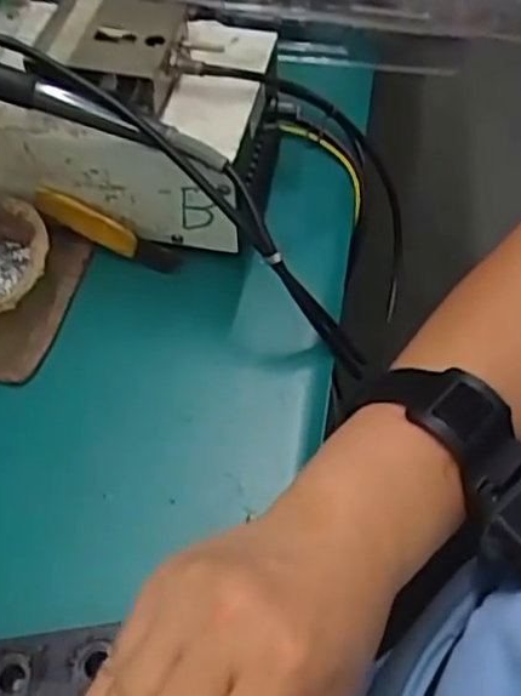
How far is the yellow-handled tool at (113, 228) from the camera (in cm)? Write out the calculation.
Edges: (35, 194), (177, 268)
Actual size across the view: about 8.6 cm
Size in pixels = sqrt((177 - 35)^2 + (268 - 194)^2) = 160 px
Focal length: about 810 px
Distance from the camera = focal length * actual size / size in pixels = 810 * 8.6 / 160 = 43.5 cm
